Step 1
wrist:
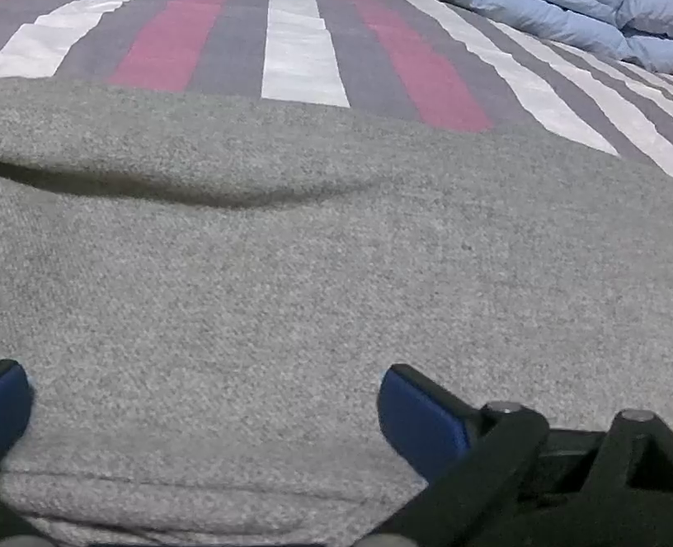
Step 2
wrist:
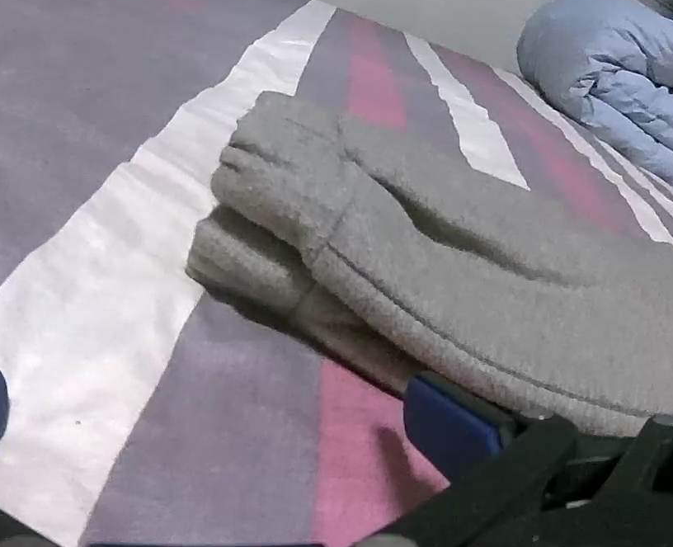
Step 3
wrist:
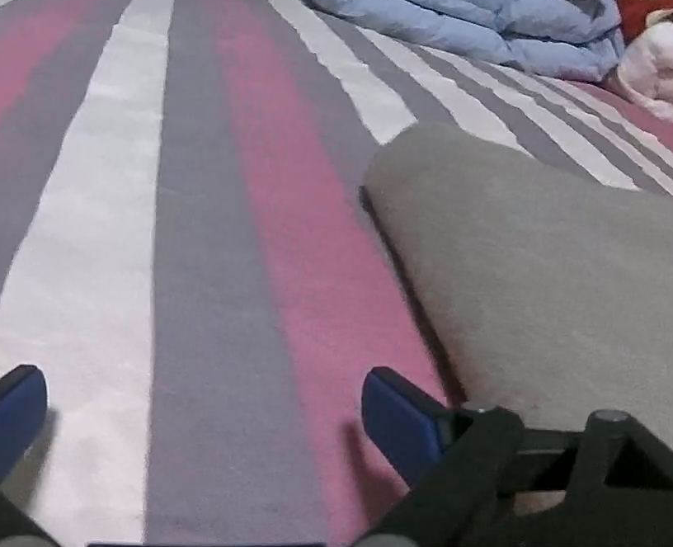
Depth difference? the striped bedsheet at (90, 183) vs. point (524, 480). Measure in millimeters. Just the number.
178
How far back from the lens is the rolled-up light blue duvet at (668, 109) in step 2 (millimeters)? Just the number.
905
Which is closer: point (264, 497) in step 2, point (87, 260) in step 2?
point (264, 497) in step 2
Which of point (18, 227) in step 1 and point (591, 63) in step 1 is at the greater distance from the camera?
point (591, 63) in step 1
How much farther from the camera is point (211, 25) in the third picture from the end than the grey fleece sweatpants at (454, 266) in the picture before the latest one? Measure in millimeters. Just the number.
286
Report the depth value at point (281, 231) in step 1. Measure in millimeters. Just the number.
204
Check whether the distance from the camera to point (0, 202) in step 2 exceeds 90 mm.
yes
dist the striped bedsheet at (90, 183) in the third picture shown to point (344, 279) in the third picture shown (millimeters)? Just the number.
131
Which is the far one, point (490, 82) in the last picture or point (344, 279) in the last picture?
point (490, 82) in the last picture
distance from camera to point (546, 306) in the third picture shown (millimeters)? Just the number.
201
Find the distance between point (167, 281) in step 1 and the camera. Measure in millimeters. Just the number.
173
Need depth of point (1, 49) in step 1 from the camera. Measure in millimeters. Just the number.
378
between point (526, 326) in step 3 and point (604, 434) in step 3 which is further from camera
point (526, 326) in step 3
